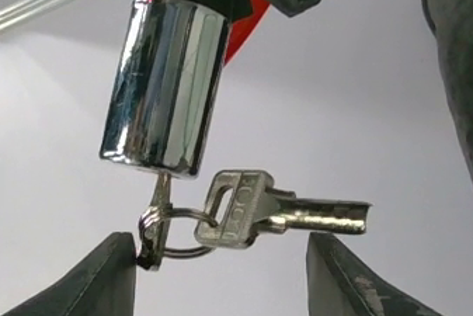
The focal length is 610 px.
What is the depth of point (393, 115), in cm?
71.0
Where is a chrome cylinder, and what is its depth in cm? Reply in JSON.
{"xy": [178, 34], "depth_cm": 13.8}
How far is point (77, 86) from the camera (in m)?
0.93
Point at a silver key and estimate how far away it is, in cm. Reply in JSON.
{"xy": [264, 209], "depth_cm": 13.1}
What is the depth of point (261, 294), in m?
0.71
